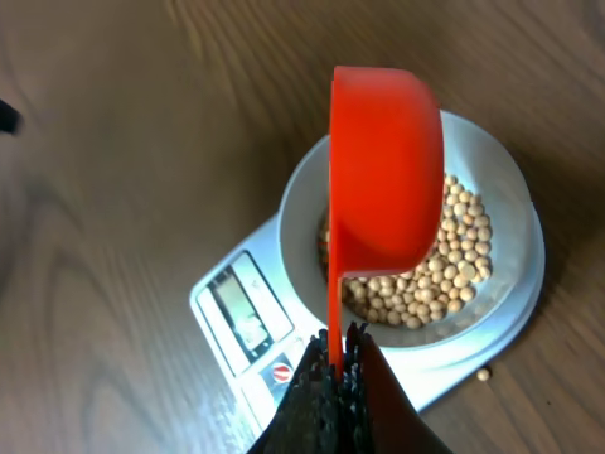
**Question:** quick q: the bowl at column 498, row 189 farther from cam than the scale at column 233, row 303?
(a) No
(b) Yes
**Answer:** a

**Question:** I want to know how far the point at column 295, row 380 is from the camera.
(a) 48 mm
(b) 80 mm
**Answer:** b

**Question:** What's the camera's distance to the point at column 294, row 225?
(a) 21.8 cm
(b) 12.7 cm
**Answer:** a

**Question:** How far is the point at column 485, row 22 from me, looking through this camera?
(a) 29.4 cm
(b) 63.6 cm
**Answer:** a

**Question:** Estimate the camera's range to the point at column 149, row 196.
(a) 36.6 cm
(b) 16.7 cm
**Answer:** a

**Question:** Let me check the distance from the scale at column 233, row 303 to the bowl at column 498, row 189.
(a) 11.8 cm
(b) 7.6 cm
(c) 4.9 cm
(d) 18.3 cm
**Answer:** d

